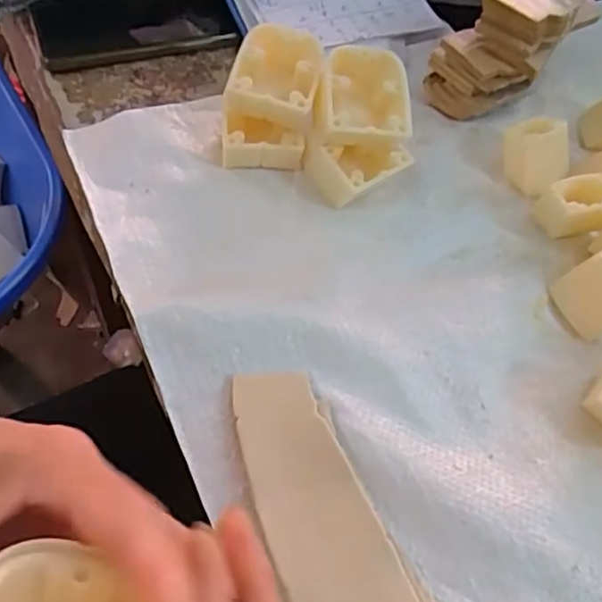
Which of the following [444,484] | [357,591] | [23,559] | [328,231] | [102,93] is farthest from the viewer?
[102,93]

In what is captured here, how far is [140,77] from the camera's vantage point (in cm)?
43.6

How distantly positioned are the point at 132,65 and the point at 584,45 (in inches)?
14.08

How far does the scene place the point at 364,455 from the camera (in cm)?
30.6

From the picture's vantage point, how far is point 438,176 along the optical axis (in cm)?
41.6

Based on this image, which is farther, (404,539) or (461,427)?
(461,427)

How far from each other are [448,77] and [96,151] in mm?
247

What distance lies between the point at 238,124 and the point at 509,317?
0.196 meters

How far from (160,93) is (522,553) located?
352 millimetres

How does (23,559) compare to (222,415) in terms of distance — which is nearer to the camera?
(23,559)

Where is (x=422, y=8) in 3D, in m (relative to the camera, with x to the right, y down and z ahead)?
(0.093, -0.229, 0.486)

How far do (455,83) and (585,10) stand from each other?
0.379 ft

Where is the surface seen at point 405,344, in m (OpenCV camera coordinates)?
(0.054, 0.022, 0.339)

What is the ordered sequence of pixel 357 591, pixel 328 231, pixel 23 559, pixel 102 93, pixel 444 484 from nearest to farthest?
pixel 23 559 → pixel 357 591 → pixel 444 484 → pixel 328 231 → pixel 102 93

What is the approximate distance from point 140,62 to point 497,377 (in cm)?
32.1

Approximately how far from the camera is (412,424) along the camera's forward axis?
320mm

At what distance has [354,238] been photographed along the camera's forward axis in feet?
1.236

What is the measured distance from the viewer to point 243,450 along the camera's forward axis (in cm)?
29.9

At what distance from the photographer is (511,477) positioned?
311 mm

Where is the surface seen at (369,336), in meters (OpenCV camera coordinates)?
(0.035, 0.018, 0.336)

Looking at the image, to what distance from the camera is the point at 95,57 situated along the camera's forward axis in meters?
0.428

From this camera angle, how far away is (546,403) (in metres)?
0.337

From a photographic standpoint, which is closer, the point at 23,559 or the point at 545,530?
the point at 23,559
